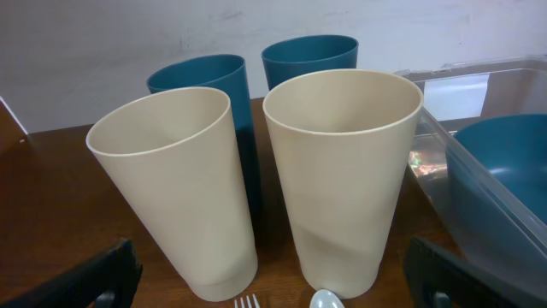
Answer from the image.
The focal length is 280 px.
If you guide a person facing the camera toward the container at (475, 91) by clock directions, with 12 straight ahead, is it closer to 9 o'clock or 3 o'clock?
9 o'clock
If the hand sits mid-frame, which side of it, right or left, has more room to spare because of the container at (475, 91)?
left
